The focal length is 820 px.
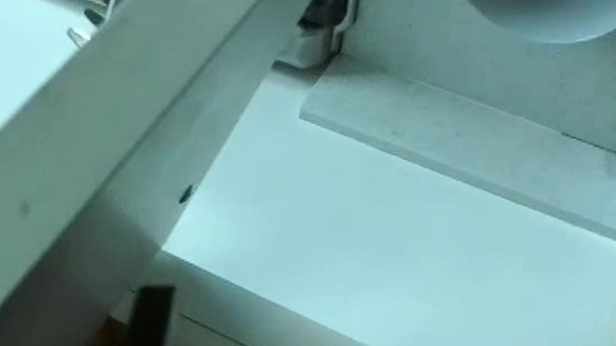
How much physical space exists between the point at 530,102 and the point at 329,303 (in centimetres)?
31.9

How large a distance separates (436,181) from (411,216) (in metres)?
0.056

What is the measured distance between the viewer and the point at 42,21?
102.8 centimetres

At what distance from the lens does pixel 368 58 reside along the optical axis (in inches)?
38.46

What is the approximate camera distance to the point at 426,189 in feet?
2.927

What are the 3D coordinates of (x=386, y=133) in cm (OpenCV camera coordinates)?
(8.4, -4.3, 92.0)

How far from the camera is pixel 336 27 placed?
940mm

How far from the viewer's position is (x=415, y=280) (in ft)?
2.687

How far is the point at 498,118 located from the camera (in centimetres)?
93.7

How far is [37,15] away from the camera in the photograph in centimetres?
103.4

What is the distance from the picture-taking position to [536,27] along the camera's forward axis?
2.574 ft

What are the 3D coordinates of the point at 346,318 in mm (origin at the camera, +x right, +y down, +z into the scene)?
(36, 140, 787)

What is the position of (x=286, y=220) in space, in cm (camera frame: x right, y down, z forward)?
(-2.4, 5.0, 85.6)

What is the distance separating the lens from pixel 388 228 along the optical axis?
856 millimetres

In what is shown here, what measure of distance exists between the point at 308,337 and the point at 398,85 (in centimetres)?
56.9
